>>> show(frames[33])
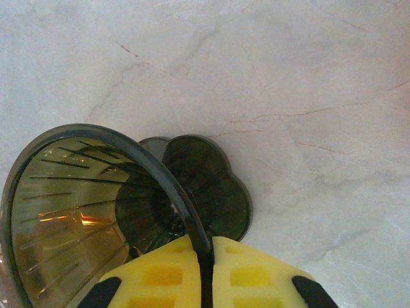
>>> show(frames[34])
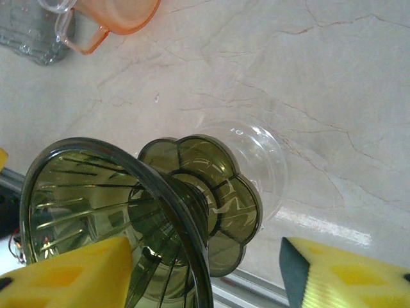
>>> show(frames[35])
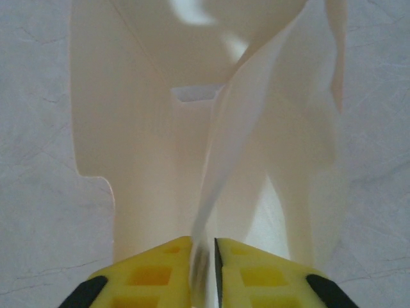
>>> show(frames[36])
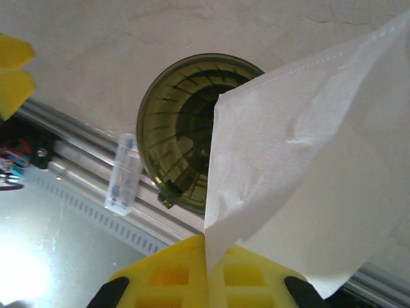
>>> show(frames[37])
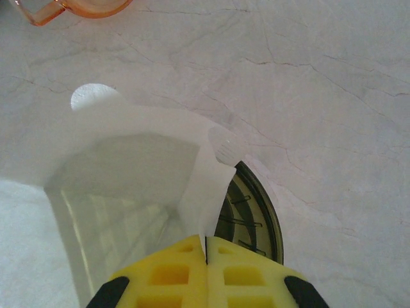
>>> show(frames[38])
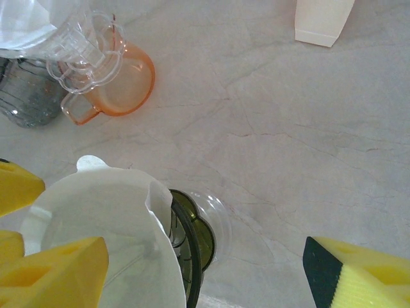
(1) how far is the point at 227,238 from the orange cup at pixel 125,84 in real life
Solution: 25.7cm
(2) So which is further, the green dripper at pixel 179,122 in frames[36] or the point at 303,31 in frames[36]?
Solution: The point at 303,31 in frames[36]
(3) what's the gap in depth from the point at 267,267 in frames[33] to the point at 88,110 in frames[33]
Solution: 12.8cm
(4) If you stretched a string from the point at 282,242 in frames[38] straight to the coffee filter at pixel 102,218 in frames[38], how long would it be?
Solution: 20.6cm
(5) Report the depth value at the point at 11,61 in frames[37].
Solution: 26.8cm
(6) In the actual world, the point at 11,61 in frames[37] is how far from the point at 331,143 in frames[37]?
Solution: 34.9cm
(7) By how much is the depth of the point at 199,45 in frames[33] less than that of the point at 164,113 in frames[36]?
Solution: 3.0cm
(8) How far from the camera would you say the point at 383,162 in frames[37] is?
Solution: 25.6cm
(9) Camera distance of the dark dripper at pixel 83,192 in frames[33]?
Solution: 13.7cm
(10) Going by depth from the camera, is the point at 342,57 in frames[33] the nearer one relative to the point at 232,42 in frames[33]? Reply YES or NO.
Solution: YES
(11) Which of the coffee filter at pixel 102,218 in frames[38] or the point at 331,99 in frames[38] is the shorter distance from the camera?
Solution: The coffee filter at pixel 102,218 in frames[38]
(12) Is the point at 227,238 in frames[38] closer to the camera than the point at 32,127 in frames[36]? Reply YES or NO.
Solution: YES
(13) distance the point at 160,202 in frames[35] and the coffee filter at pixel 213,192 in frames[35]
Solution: 3.4cm
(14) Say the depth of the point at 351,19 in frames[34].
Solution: 18.9cm
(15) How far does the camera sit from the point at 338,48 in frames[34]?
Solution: 19.6cm
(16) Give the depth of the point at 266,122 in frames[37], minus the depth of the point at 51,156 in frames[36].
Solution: -17.7cm
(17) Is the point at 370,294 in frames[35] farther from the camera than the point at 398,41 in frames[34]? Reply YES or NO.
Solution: NO
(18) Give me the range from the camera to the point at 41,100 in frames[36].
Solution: 41.8cm
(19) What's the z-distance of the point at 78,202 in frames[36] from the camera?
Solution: 44.0cm
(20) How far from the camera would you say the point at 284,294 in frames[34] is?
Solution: 24.9cm
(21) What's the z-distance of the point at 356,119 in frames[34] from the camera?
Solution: 19.8cm
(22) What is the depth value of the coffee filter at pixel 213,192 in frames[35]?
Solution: 15.2cm
